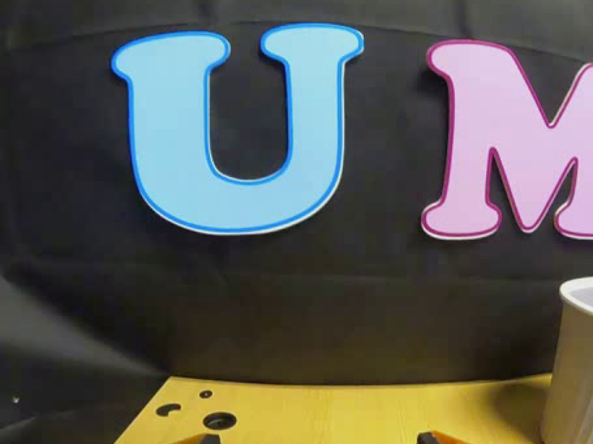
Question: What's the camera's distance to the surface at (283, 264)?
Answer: 56.5 centimetres.

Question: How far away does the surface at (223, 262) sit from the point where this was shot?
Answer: 56.8 centimetres.

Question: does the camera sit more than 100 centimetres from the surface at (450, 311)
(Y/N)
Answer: N.

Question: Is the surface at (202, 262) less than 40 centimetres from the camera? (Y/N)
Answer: N.

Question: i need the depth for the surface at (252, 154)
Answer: 52.6 centimetres.

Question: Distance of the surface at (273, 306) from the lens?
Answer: 59.1 centimetres.

